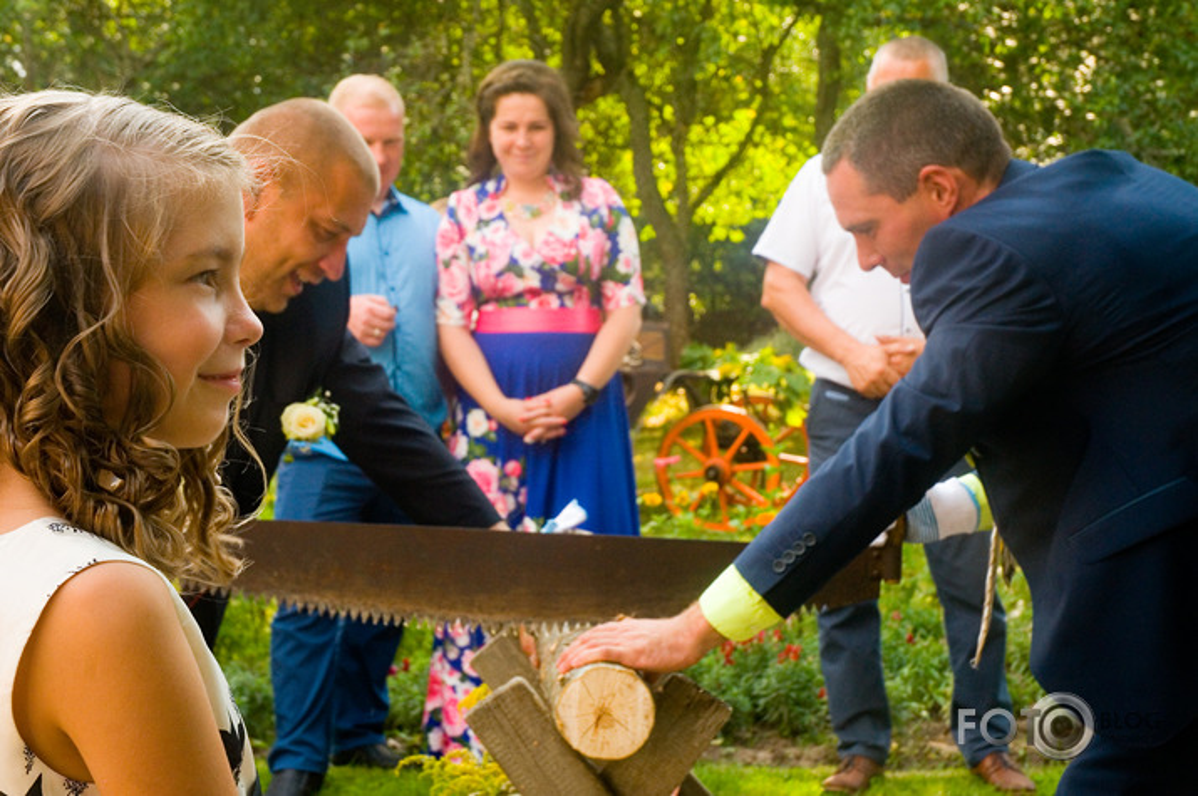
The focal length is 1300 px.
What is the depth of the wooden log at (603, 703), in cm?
314.3
